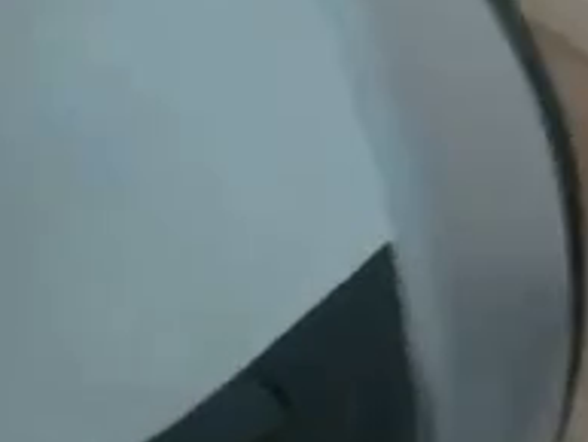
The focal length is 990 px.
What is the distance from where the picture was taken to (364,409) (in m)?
0.08

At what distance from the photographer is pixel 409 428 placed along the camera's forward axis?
9.3 centimetres

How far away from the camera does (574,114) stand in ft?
0.64

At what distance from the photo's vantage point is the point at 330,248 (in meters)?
0.17

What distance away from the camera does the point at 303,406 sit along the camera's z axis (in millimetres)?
71

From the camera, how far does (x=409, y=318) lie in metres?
0.09
